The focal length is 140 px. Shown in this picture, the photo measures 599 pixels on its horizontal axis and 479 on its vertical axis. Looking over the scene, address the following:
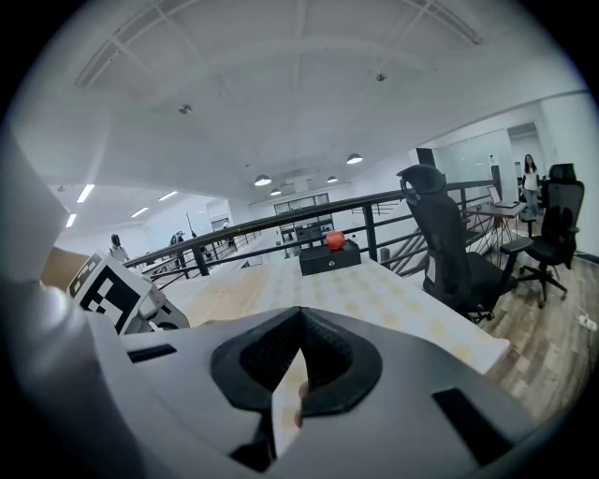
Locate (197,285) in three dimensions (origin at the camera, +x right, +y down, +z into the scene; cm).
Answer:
(-59.0, 27.2, 67.9)

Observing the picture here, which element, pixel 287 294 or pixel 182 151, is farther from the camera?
pixel 182 151

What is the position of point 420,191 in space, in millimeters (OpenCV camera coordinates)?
(587, -231, 560)

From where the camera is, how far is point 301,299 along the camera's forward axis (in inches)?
16.24

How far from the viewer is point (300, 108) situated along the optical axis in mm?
2680

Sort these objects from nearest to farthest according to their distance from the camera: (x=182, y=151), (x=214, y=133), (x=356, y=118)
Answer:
(x=182, y=151)
(x=214, y=133)
(x=356, y=118)

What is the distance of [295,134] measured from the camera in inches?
141.71

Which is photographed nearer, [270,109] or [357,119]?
[270,109]

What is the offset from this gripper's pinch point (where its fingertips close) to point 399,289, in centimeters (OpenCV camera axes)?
(27.6, 8.9, 22.7)

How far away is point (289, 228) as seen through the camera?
24.624 feet

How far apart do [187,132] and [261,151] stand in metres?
2.22

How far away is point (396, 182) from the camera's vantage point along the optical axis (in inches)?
161.43

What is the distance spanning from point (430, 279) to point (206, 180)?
16.186 ft

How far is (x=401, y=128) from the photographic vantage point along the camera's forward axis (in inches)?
110.01

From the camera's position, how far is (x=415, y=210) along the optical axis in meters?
0.71

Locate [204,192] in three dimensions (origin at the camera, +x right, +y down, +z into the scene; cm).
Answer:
(-289.2, -136.6, 362.9)

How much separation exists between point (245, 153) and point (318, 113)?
2.43 m

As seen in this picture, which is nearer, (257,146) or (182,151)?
(182,151)

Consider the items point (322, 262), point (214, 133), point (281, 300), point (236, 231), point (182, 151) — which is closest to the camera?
point (281, 300)

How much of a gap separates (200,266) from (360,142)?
561.9 centimetres

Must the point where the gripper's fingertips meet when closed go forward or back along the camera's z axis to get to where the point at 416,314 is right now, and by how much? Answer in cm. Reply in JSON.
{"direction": "forward", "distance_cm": 12.9}

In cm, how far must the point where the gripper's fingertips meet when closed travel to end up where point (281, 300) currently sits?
35.7

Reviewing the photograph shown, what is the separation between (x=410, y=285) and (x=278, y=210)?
23.413 feet

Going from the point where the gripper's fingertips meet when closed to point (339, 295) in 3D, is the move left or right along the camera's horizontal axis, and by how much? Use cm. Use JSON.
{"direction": "right", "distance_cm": 11.7}

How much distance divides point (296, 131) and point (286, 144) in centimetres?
59.4

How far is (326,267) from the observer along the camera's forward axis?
1.816 feet

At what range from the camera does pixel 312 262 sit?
553mm
